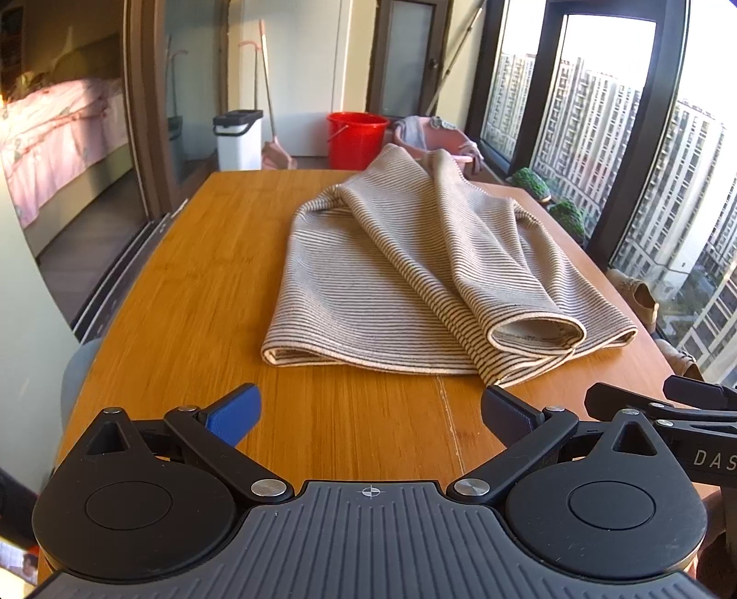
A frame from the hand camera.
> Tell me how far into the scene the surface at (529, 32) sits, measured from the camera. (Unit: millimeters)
1183 millimeters or so.
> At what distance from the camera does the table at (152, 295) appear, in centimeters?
It's about 26.4 centimeters away.
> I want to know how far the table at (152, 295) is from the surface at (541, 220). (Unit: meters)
About 0.517 meters apart.
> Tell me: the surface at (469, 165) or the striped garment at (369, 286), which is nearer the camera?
It's the striped garment at (369, 286).
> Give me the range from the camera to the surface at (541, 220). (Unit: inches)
Close to 18.5 inches.
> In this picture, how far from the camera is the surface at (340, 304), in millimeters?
It's about 265 millimeters away.
